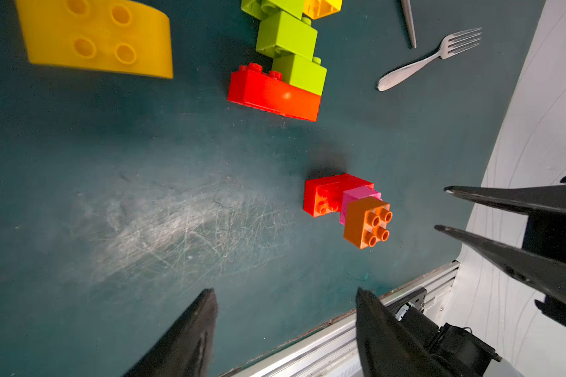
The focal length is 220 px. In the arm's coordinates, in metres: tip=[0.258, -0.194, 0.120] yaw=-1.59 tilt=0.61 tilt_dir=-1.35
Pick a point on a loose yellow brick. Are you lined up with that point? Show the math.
Loose yellow brick: at (94, 34)
Where the gripper would land if lowered straight down: (211, 204)
Gap right in the image ≈ -0.050 m
Gap up in the image ≈ 0.104 m
Image right, in the arm's axes = (cos(yaw), sin(yaw)) = (cos(-1.59), sin(-1.59)) = (-0.019, -1.000)
Image up, in the arm's axes = (-sin(yaw), cos(yaw)) = (1.000, -0.019)
Move = gap right * image right + gap up * image up = -0.050 * (-0.019, -1.000) + 0.104 * (1.000, -0.019) = (0.105, 0.048) m
New position = tip + move = (0.258, -0.194) + (0.105, 0.048) = (0.363, -0.146) m
Length of the move = sqrt(0.105^2 + 0.048^2) = 0.115 m
Lined up (within 0.02 m)? 0.115 >= 0.02, so no
